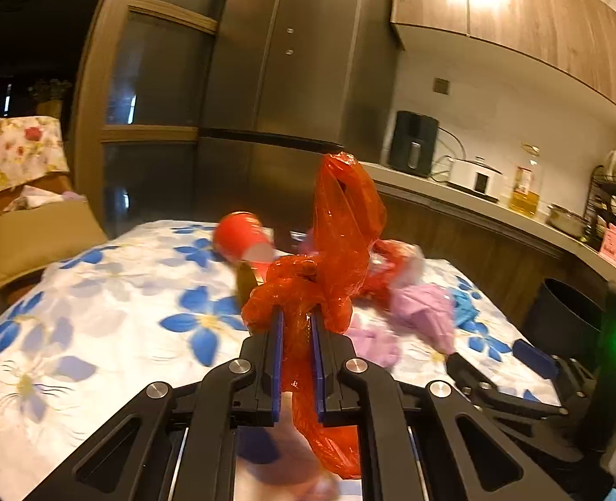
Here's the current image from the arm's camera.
Query: If I'm looking through this camera, how far away is point (x=375, y=353)? Reply in plain English.
Result: Along the camera's viewing axis, point (x=375, y=353) is 20.3 centimeters out.
Query: Which one is closer up, point (x=331, y=370) or point (x=489, y=239)? Reply in plain English.
Result: Comparing point (x=331, y=370) with point (x=489, y=239), the nearer to the camera is point (x=331, y=370).
Query: In this picture, how far from the camera is point (x=367, y=283)? Reply in plain English.
Result: Looking through the camera, point (x=367, y=283) is about 33.0 centimeters away.
Query: Camera-wise, point (x=278, y=194) or point (x=496, y=341), which is closer? Reply in plain English.
Result: Between point (x=278, y=194) and point (x=496, y=341), the one closer to the camera is point (x=496, y=341).
Query: Compute the depth of point (x=188, y=117) in camera coordinates. Reply in plain English.
Result: Looking through the camera, point (x=188, y=117) is about 116.4 centimeters away.
